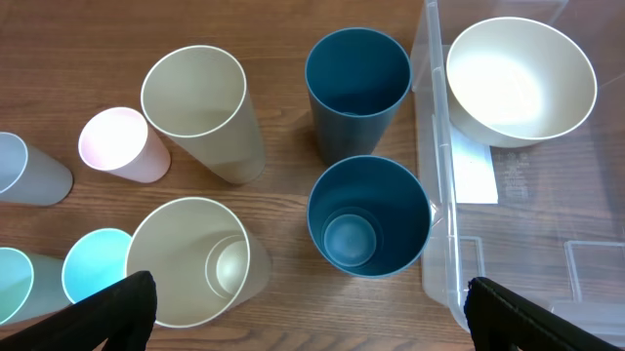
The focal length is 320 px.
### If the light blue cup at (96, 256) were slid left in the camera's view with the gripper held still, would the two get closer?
no

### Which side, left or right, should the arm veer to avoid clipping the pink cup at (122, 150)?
right

